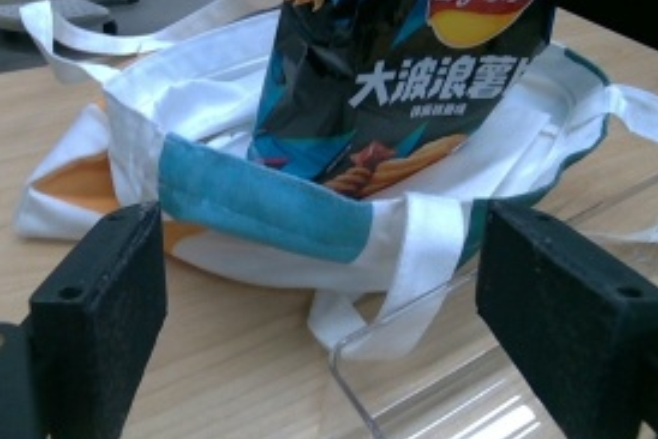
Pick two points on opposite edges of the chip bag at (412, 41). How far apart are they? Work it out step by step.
Physical size: about 12.5 cm
Opposite edges: (285, 3), (519, 74)
Size in the image = sqrt((519 - 285)^2 + (74 - 3)^2) = 245 px
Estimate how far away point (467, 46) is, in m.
0.24
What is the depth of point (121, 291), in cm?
7.8
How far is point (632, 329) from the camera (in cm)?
6.7
